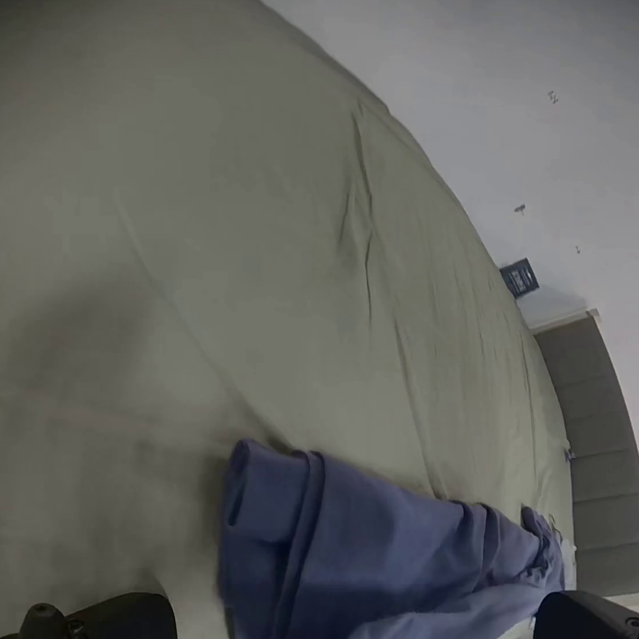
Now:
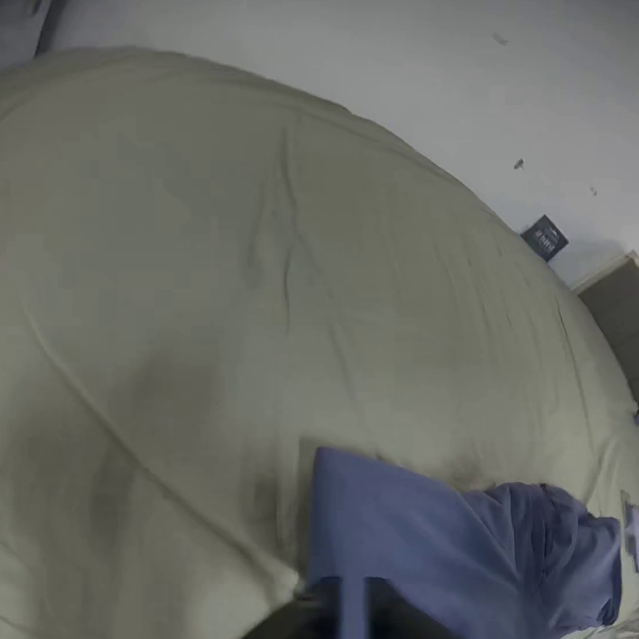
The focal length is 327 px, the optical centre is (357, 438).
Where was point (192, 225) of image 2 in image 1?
[292, 180]
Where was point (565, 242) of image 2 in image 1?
[536, 286]
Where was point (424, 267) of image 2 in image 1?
[448, 287]
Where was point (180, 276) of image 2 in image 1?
[286, 229]
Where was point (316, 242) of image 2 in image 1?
[383, 239]
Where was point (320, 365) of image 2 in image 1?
[391, 361]
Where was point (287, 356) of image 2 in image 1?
[370, 345]
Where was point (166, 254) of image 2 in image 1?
[272, 201]
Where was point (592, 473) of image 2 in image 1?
[534, 496]
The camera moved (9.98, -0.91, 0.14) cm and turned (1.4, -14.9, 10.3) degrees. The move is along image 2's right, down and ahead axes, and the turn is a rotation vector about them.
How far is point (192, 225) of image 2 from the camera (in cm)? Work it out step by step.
In image 1: (292, 180)
Lens distortion: too large to triangulate
Depth by eye ≈ 20.0 cm
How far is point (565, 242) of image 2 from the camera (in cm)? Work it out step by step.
In image 1: (536, 286)
Lens distortion: too large to triangulate
Depth by eye ≈ 97.0 cm
